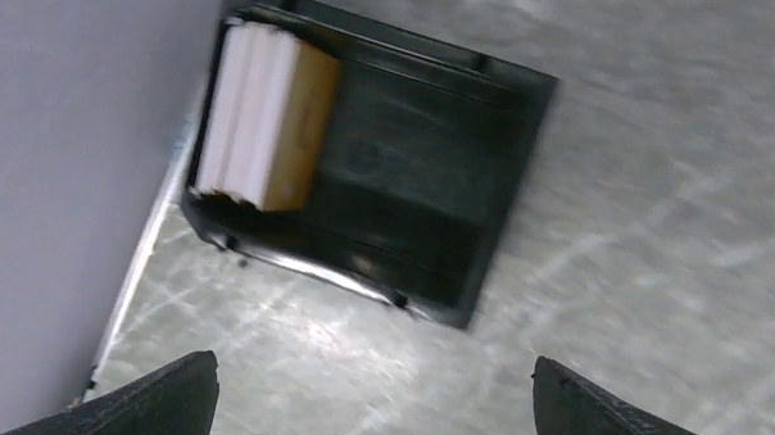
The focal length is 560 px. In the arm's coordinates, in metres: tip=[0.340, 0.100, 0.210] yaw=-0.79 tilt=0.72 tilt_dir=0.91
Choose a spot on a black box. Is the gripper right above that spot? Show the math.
Black box: pixel (436, 117)
Where the gripper would land: (413, 295)
Error right in the image ≈ 0.006 m
Error up in the image ≈ 0.093 m
Image right, in the arm's axes = (cos(yaw), sin(yaw)) = (cos(-0.79), sin(-0.79)) = (0.704, -0.710)
Image up, in the arm's axes = (-sin(yaw), cos(yaw)) = (0.710, 0.704)
Move = error right * image right + error up * image up = 0.006 * (0.704, -0.710) + 0.093 * (0.710, 0.704) = (0.070, 0.061) m
Target = tip + move = (0.340, 0.100) + (0.070, 0.061) = (0.410, 0.161) m
Distance to move = sqrt(0.070^2 + 0.061^2) = 0.093 m
Lined up (within 0.02 m)? 0.093 >= 0.02, so no
